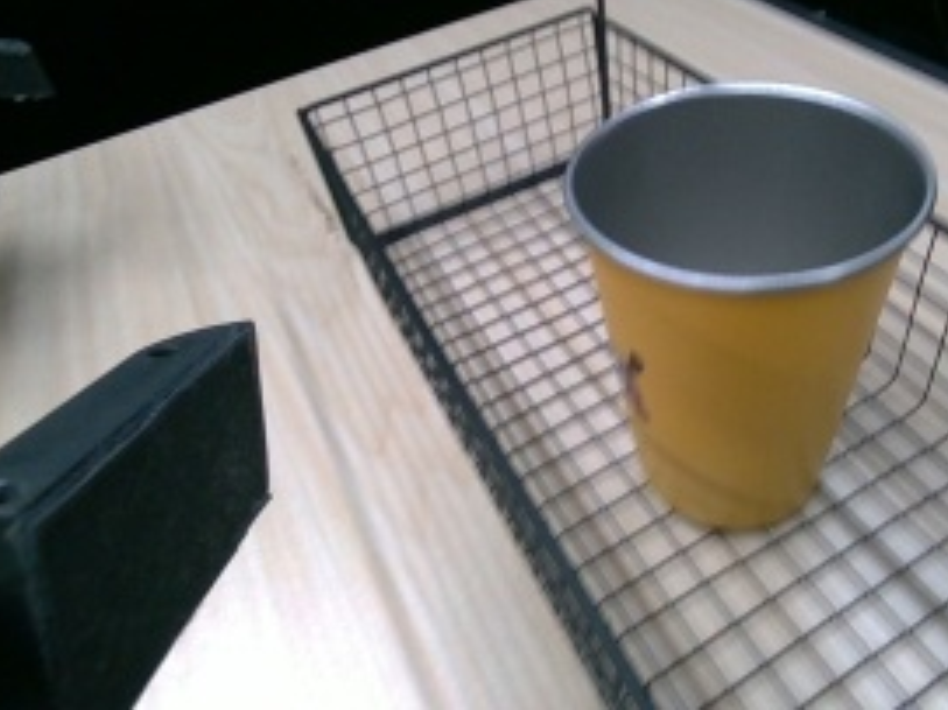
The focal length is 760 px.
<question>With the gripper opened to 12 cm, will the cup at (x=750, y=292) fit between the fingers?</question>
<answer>Yes</answer>
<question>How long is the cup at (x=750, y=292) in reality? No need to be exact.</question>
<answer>Around 11 cm, longest side.</answer>
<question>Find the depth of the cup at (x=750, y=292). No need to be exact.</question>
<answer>Its depth is about 15 cm.</answer>
